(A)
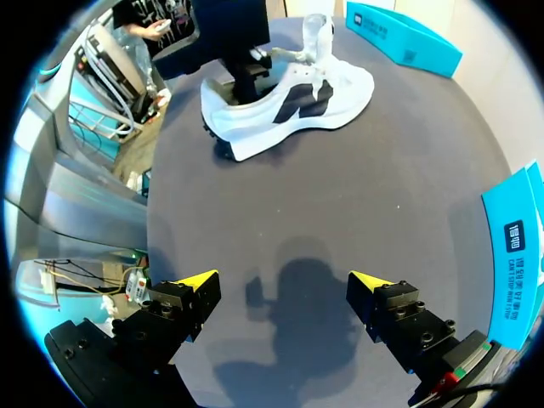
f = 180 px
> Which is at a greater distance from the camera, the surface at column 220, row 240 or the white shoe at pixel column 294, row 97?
surface at column 220, row 240
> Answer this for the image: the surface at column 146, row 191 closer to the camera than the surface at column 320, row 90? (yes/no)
no
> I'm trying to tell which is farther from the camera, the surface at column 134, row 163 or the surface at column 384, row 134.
surface at column 134, row 163
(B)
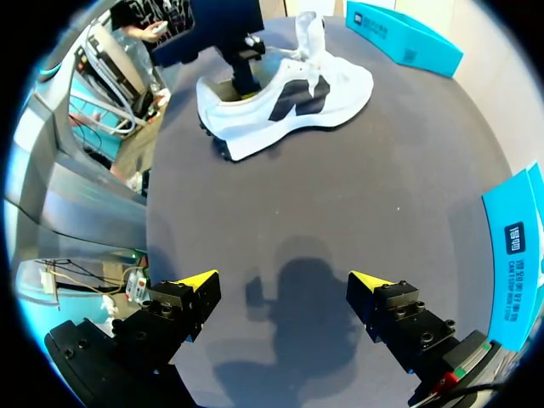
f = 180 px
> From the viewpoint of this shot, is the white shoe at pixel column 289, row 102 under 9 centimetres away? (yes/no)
no
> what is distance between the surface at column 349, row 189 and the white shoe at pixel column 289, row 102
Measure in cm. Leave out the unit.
14.0
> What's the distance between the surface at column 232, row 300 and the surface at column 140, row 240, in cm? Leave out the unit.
54.2
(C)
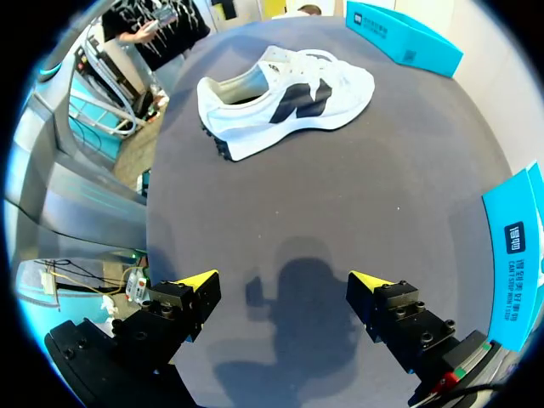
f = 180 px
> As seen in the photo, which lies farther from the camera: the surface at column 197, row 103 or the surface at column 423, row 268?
surface at column 197, row 103
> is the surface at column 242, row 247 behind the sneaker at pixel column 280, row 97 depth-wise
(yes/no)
yes
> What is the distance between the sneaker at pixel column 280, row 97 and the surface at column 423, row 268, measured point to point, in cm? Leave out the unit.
29.6
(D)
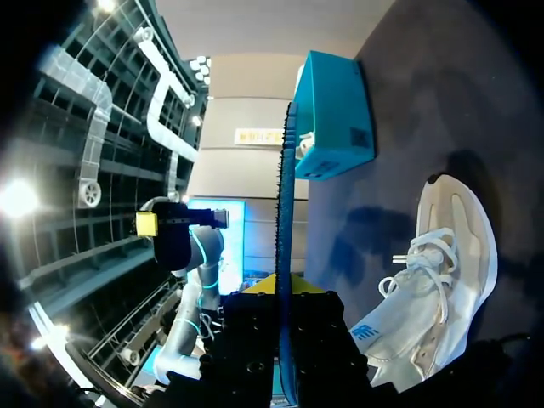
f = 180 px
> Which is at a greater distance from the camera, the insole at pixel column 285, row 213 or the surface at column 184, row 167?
surface at column 184, row 167
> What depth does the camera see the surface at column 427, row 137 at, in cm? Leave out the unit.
18.9
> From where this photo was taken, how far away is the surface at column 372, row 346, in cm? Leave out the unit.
8.8
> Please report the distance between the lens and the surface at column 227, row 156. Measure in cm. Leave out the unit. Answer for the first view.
26.2
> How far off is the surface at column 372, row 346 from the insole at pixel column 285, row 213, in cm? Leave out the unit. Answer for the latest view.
11.4
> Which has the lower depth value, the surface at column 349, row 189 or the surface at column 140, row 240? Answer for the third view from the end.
surface at column 349, row 189
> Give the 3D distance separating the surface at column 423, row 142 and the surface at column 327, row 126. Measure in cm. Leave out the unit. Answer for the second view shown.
18.3
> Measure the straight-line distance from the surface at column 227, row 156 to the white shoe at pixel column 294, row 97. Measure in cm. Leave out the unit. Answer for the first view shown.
13.4
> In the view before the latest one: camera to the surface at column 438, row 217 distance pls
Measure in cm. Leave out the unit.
19.9
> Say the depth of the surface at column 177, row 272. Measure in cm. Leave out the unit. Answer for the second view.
22.4
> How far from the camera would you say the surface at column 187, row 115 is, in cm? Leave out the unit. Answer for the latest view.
529.9
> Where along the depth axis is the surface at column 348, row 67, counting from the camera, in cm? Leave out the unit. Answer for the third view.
21.9
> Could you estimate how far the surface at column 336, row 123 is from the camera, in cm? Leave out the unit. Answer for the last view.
32.5
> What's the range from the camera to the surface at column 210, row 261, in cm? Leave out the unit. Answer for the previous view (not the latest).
22.4
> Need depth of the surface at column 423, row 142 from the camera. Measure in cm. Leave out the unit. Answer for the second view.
23.1
